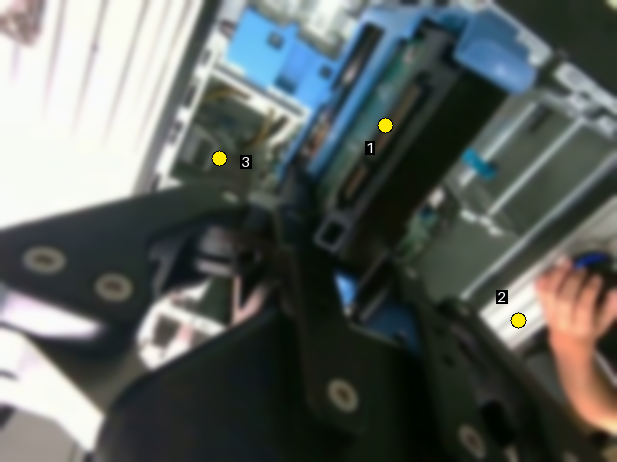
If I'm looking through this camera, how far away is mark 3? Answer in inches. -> 16.5in
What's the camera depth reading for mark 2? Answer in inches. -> 25.3in
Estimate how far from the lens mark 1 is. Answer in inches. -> 4.3in
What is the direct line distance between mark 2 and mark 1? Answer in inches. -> 25.9in
